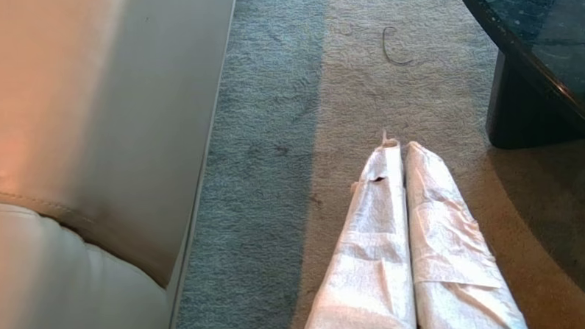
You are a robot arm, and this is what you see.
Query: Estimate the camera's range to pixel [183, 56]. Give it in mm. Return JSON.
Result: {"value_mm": 525}
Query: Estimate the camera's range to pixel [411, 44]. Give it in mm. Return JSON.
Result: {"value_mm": 881}
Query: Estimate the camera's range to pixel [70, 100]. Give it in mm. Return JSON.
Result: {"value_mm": 370}
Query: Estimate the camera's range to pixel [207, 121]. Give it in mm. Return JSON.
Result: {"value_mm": 602}
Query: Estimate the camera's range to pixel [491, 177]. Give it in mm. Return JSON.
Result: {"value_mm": 735}
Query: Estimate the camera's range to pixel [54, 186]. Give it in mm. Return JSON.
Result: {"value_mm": 349}
